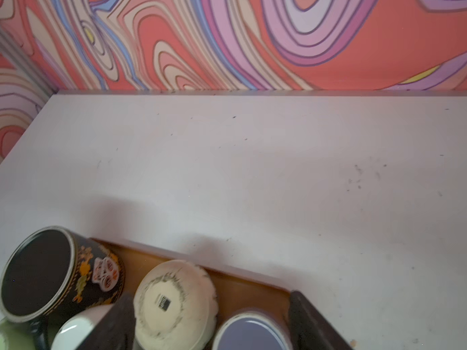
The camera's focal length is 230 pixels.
Horizontally, the mug seen at (62, 276) is offset from the gripper to the left.
The forward distance from the fingertips along the approach axis to the mug seen at (62, 276) is 126 mm.
